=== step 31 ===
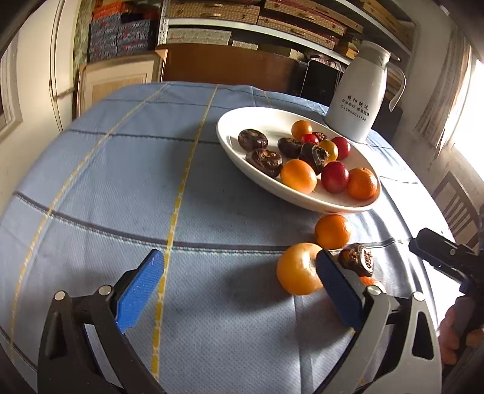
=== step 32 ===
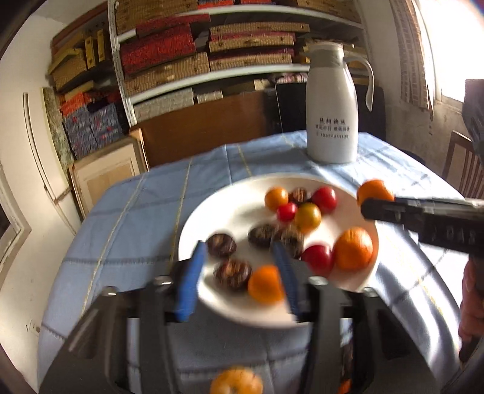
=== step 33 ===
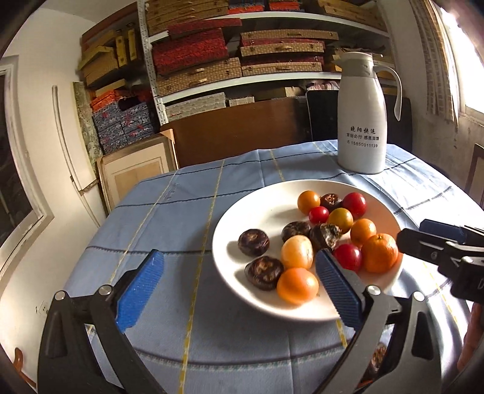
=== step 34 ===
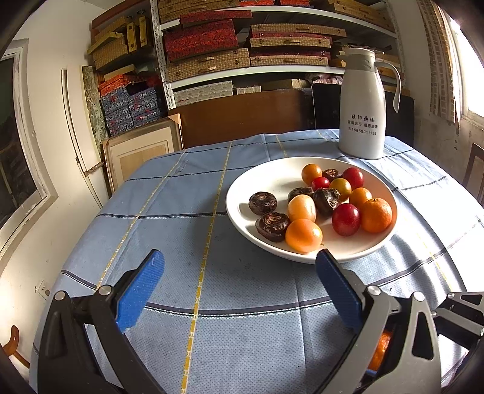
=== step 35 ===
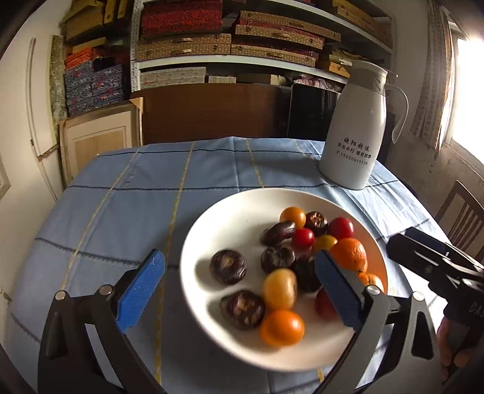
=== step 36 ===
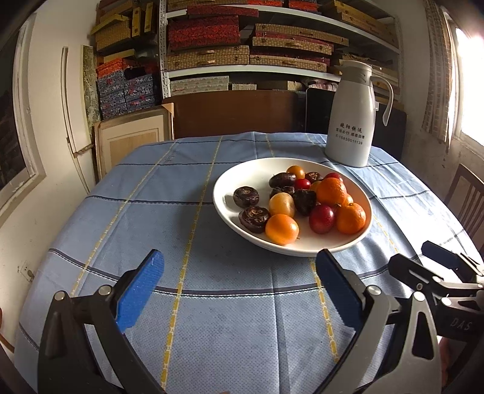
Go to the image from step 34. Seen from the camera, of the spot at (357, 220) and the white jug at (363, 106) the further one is the white jug at (363, 106).
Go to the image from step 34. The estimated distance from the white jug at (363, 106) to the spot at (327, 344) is 18.8 inches.
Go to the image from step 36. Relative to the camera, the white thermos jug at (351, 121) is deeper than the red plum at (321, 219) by 6.5 inches.
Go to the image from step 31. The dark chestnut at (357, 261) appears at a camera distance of 5.5 inches.
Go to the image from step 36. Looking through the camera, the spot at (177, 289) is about 7.3 inches away.
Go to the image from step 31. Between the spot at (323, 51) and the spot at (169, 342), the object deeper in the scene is the spot at (323, 51).
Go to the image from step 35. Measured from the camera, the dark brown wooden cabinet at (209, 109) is 38.6 inches away.
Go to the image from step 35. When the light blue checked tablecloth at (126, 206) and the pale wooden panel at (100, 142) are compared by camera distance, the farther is the pale wooden panel.
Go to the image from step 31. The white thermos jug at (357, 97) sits 13.9 inches from the camera.
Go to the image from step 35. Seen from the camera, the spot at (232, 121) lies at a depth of 40.9 inches.
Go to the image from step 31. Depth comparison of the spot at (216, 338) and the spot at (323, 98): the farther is the spot at (323, 98).
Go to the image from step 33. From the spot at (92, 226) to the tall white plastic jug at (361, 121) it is 61.7 inches.
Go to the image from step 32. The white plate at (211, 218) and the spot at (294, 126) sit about 40.5 inches from each other.
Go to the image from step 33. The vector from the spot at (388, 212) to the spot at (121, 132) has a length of 60.3 inches.
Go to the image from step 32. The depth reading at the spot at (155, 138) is 40.9 inches.
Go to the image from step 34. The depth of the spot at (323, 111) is 40.0 inches.
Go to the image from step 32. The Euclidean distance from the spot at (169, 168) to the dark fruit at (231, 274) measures 17.9 inches.
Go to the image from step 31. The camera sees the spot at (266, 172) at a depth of 7.7 inches.
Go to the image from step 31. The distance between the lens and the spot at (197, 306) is 4.6 inches.
